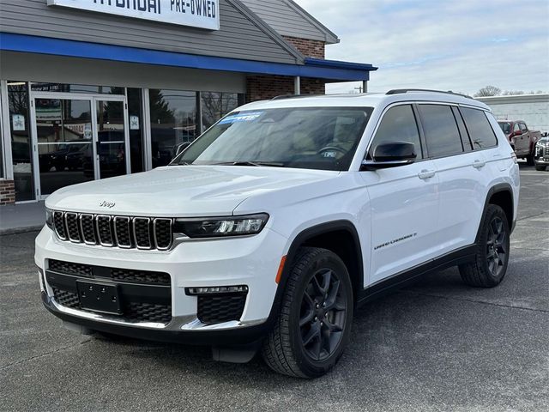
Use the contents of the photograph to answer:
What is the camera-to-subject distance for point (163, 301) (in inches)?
134

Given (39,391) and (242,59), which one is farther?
(242,59)

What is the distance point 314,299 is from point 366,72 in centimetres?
1600

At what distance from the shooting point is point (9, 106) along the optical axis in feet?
42.6

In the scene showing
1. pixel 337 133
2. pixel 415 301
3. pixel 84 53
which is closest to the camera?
pixel 337 133

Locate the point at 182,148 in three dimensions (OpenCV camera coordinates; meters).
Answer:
(-0.92, -0.58, 6.05)

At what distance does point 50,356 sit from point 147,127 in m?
11.9

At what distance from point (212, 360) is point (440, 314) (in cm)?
216

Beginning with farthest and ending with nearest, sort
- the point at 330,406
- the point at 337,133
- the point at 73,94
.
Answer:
1. the point at 73,94
2. the point at 337,133
3. the point at 330,406

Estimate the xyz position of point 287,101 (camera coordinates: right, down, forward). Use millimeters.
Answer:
(116, -908, 5305)

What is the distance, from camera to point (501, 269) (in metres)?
6.32

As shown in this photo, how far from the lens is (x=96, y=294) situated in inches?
142

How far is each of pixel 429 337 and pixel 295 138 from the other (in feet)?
6.05

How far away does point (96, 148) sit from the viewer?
14.7m

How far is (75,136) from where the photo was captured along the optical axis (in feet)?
46.8

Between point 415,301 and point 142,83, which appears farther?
point 142,83

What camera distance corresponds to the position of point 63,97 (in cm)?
1385

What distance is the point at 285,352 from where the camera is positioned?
363 centimetres

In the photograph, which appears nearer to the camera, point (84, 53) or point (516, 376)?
point (516, 376)

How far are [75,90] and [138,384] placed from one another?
38.0ft

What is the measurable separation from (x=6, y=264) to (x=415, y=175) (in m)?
5.35

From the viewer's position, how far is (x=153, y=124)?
15961mm

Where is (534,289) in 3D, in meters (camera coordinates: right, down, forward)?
(2.62, 0.84, 6.12)
